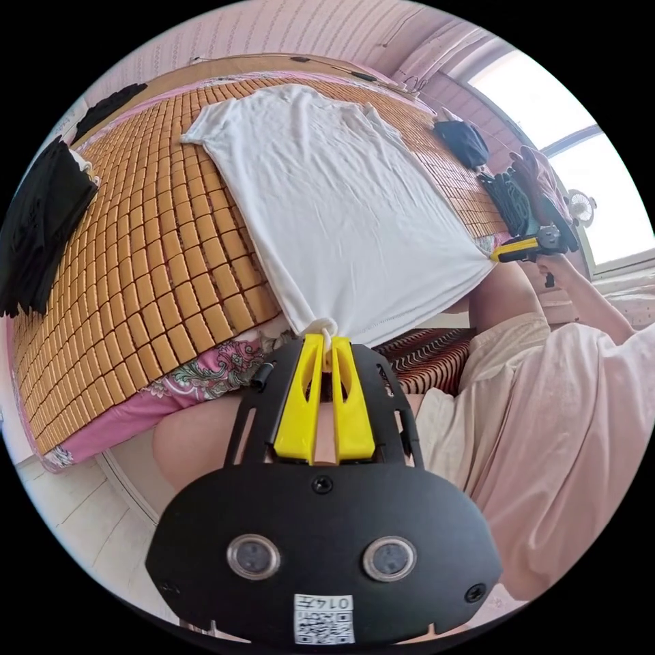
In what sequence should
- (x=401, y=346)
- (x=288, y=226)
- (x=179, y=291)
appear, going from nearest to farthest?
(x=179, y=291) → (x=288, y=226) → (x=401, y=346)

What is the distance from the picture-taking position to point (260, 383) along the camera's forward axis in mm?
81

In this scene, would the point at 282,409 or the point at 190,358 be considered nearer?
the point at 282,409

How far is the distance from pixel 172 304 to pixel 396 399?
0.226m

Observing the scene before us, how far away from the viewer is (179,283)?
169mm

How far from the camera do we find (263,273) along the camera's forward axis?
0.657ft

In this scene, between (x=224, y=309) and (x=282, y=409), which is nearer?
(x=282, y=409)

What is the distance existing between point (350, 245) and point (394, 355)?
0.683 feet

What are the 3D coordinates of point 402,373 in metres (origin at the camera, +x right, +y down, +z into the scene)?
(0.110, 0.062, 0.281)

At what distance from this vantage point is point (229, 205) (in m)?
0.194

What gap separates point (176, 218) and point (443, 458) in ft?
1.355

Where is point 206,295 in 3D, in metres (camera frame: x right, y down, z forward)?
(-0.134, -0.041, 0.178)

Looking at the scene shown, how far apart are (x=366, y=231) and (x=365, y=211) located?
4.0cm

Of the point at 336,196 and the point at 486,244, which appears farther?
the point at 486,244

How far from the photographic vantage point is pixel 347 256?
0.768ft

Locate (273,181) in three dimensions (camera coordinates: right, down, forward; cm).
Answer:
(-8.0, -21.3, 21.3)

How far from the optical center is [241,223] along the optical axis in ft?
0.647

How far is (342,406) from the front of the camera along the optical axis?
0.248ft

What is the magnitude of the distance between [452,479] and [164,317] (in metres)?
0.340

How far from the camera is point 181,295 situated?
0.554 ft

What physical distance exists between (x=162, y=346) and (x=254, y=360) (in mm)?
106

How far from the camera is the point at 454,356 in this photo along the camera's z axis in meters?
0.290

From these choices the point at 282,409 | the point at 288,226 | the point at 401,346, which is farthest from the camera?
the point at 401,346
